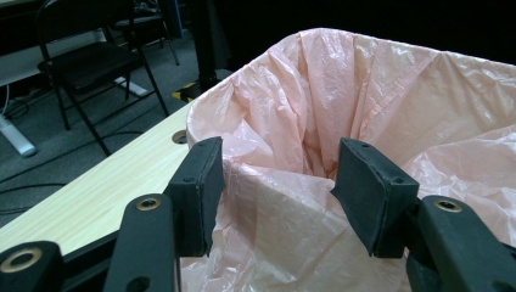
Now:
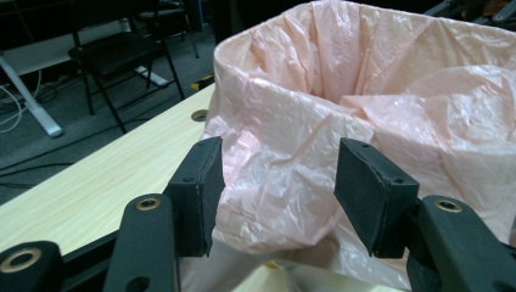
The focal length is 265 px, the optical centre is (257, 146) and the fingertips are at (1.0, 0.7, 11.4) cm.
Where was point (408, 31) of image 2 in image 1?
[409, 64]
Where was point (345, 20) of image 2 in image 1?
[337, 51]
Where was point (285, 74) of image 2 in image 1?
[274, 122]
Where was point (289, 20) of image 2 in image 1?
[275, 57]
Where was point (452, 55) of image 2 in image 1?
[460, 92]
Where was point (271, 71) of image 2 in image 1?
[258, 121]
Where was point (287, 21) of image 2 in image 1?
[273, 59]
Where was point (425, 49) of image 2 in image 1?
[429, 84]
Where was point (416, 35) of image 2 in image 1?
[419, 70]
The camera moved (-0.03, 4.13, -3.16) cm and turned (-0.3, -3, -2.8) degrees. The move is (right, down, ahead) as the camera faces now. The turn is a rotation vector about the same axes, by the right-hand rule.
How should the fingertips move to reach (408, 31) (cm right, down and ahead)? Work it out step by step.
Same point in image 1: (409, 64)
Lens distortion: small
Without the rotation = (409, 64) rotated by (0.3, 3, 2.8) degrees = (432, 68)
Shift in y = 68 - 31 = 37 px
Pixels from centre = 68 - 146 = -78 px
Depth = (focal length × move down - pixels from centre × move ahead) / shift = (265 × 4.13 - (-78) × (-3.16)) / 37 = (1094.45 - 246.48) / 37 = 847.97 / 37 = 22.9 cm
Right of the camera ≈ 13.2 cm
Down from the camera ≈ -10.0 cm
From the fingertips = (right, down, depth) - fingertips = (13.2, -10.0, 22.9) - (1.0, 0.7, 11.4) = (12.2, -10.7, 11.5) cm
Between the fingers? no
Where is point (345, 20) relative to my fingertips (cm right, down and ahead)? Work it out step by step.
Same point in image 1: (337, 51)
Lens distortion: small
Without the rotation = (337, 51) rotated by (0.3, 3, 2.8) degrees = (357, 52)
Shift in y = 52 - 20 = 32 px
Pixels from centre = 52 - 146 = -94 px
Depth = (focal length × move down - pixels from centre × move ahead) / shift = (265 × 4.13 - (-94) × (-3.16)) / 32 = (1094.45 - 297.04) / 32 = 797.41 / 32 = 24.9 cm
Right of the camera = (x - centre x) × depth / focal length = (345 - 257) × 24.9 / 265 = 8.3 cm
Down from the camera = (y - centre y) × depth / focal length = (20 - 146) × 24.9 / 265 = -11.8 cm
From the fingertips = (right, down, depth) - fingertips = (8.3, -11.8, 24.9) - (1.0, 0.7, 11.4) = (7.3, -12.5, 13.5) cm
Between the fingers? no
